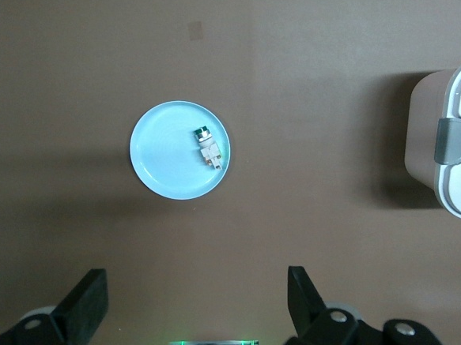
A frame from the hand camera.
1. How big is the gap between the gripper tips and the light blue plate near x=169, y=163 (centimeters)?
43
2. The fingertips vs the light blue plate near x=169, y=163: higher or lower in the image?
lower
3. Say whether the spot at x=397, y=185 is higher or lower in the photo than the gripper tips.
higher
